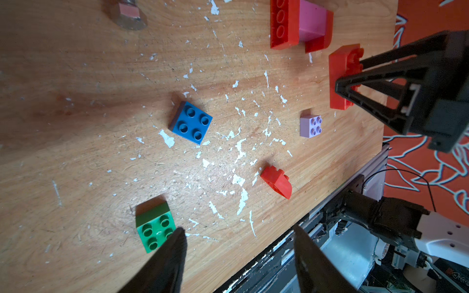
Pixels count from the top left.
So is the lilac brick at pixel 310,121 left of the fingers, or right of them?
Right.
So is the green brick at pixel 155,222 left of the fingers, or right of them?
Left.
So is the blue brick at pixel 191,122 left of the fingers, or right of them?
Left.
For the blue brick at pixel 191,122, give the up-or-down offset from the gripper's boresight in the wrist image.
Up by 3.0 cm.
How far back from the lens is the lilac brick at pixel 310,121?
27.4 cm.
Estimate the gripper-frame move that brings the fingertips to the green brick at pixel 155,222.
Left by 8.0 cm, down by 5.1 cm and forward by 4.9 cm.
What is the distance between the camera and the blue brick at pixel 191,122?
16.4 cm.
